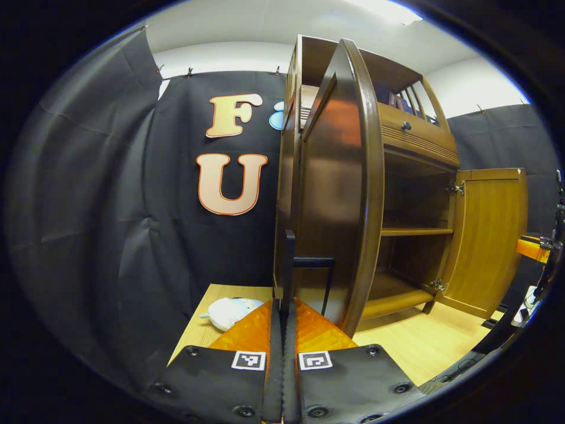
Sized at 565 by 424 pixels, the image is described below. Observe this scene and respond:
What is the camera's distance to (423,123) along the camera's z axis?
391mm

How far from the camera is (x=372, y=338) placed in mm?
394

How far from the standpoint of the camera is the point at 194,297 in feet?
2.808

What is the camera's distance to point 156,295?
65.7 cm

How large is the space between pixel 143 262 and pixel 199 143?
67.5cm

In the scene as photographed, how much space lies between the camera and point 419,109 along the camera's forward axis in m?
0.535

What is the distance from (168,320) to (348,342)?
1019mm

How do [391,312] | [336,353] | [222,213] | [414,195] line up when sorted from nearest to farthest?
[336,353] < [391,312] < [414,195] < [222,213]

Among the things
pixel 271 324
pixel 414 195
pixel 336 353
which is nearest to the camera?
pixel 336 353

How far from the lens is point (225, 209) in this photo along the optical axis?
82.2cm

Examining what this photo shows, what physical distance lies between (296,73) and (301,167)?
31.9 centimetres

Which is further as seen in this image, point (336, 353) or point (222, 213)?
point (222, 213)

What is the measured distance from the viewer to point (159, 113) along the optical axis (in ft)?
2.273

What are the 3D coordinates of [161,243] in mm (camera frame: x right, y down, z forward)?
(-566, 165, 740)

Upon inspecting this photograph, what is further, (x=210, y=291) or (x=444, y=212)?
(x=210, y=291)

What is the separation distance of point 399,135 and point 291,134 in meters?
0.283

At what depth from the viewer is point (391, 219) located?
2.493 ft

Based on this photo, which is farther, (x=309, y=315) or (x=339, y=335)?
(x=309, y=315)

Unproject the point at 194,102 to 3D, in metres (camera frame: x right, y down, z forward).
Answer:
(-0.474, -0.672, 0.774)

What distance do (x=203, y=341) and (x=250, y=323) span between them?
45.6 cm

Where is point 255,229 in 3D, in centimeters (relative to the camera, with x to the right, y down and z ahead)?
(-12.3, 9.3, 85.1)

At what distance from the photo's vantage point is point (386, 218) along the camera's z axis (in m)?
0.757

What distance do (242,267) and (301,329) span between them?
838mm
